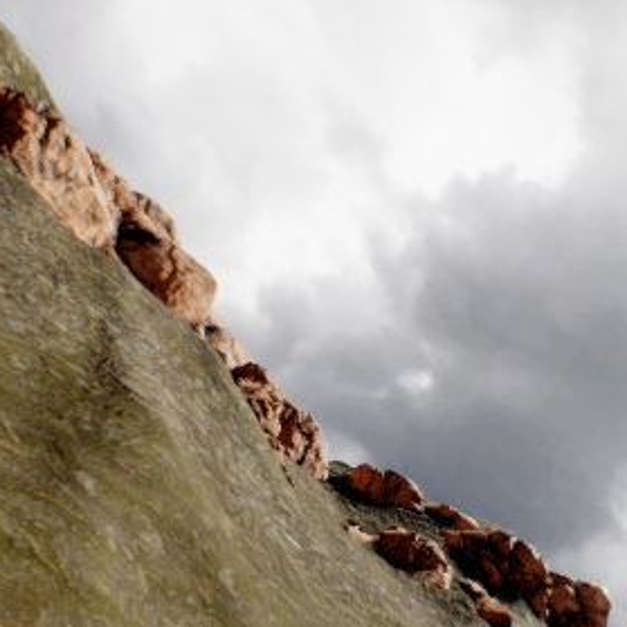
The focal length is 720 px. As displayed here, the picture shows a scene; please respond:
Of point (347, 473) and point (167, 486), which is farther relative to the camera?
point (347, 473)

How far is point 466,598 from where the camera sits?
164ft

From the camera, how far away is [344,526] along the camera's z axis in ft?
172

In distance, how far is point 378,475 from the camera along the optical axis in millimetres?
68121

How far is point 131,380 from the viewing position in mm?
34075

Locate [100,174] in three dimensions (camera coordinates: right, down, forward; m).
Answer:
(-22.82, -14.21, 84.14)

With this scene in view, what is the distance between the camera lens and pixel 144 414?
1205 inches

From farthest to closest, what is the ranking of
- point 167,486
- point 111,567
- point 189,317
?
point 189,317, point 167,486, point 111,567

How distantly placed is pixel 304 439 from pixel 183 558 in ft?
132

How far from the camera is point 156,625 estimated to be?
59.7 feet

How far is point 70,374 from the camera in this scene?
3034cm

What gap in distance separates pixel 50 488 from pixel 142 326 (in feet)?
88.4

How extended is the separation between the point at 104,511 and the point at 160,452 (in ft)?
20.5

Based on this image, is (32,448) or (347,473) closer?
(32,448)

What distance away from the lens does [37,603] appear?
48.9ft

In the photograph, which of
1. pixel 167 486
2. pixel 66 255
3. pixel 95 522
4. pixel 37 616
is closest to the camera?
pixel 37 616

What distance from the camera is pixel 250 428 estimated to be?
49.3m

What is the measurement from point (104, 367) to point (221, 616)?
15.6 m

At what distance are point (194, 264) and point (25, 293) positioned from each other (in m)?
29.3

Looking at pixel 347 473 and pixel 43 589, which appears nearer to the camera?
pixel 43 589

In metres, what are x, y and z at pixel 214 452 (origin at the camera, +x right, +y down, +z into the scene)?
(-5.06, 7.47, 37.28)

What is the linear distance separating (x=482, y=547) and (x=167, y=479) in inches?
1627

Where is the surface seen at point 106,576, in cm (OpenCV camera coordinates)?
(-533, 691, 1831)
